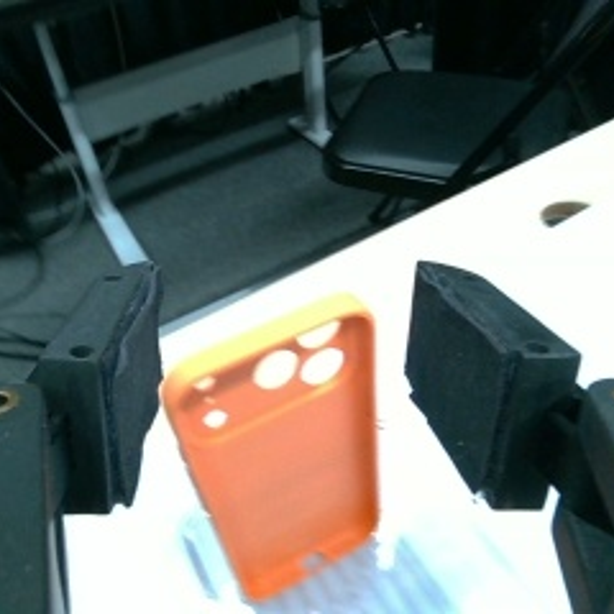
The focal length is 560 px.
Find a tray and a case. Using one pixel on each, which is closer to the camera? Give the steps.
Tray: at (346, 571), depth ≈ 26.5 cm
Case: at (280, 443), depth ≈ 21.4 cm
Compare the depths: 21.4 < 26.5
Closer to the camera: case
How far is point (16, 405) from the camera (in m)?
0.070
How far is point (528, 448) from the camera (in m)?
0.081
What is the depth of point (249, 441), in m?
0.206
